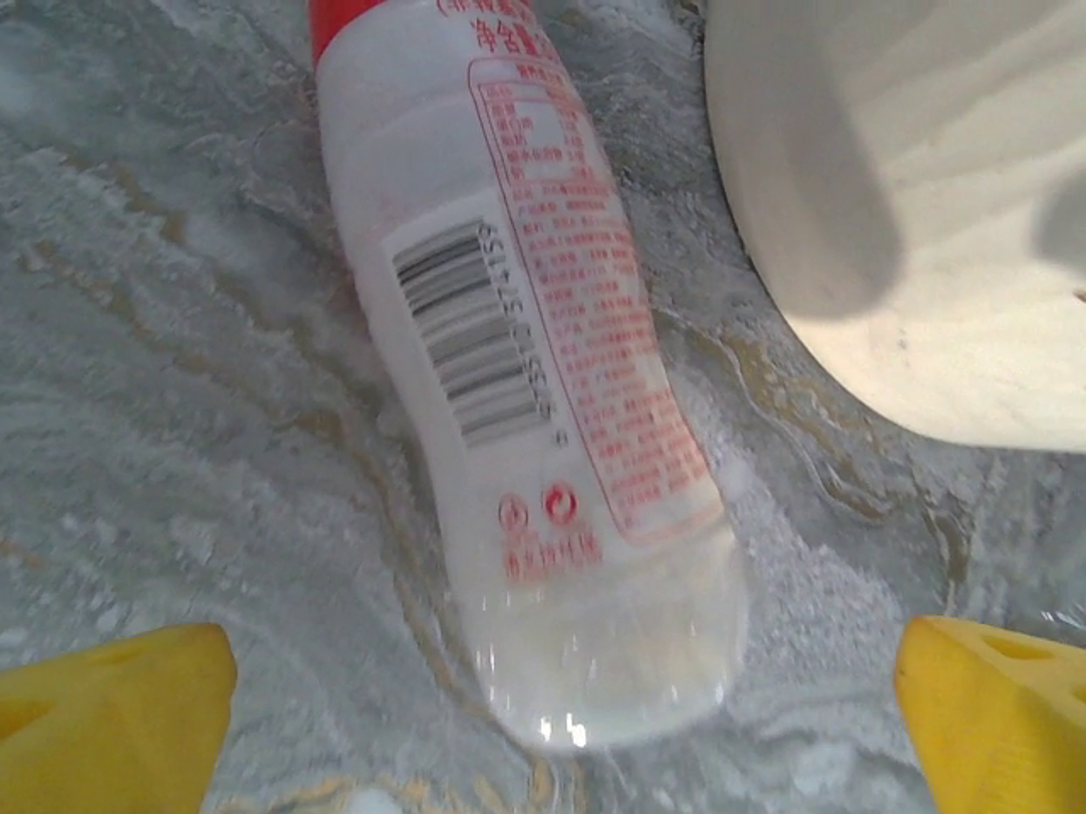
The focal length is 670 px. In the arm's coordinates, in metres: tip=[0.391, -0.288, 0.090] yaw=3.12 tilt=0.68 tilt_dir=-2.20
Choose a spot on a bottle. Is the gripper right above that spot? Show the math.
Bottle: pixel (594, 558)
Going straight down, the gripper lands at: (521, 634)
Error right in the image ≈ 0.010 m
Error up in the image ≈ 0.012 m
Image right, in the arm's axes = (cos(yaw), sin(yaw)) = (cos(3.12), sin(3.12)) = (-1.000, 0.022)
Image up, in the arm's axes = (-sin(yaw), cos(yaw)) = (-0.022, -1.000)
Move = error right × image right + error up × image up = 0.010 × (-1.000, 0.022) + 0.012 × (-0.022, -1.000) = (-0.010, -0.012) m
Goal = tip + move = (0.391, -0.288) + (-0.010, -0.012) = (0.381, -0.300) m
Distance to move = √((-0.010)² + (-0.012)²) = 0.016 m
Lined up (within 0.02 m)? 0.016 < 0.02, so yes
